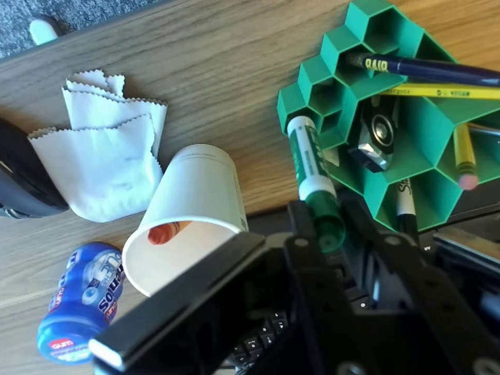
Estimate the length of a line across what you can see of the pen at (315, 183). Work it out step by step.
Real size ≈ 1.6 cm
Opposite edges: (298, 188), (330, 179)
Size in the image = √((330 - 298)² + (188 - 179)²) = 33 px
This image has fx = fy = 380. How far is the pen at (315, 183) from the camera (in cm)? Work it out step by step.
Distance = focal length · real size / size in the image = 380 · 1.6 / 33 = 18.4 cm
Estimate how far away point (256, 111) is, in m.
0.297
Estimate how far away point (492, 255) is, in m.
0.117
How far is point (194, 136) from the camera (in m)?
0.308
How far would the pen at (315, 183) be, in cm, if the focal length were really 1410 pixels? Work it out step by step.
Distance = focal length · real size / size in the image = 1410 · 1.6 / 33 = 68.4 cm
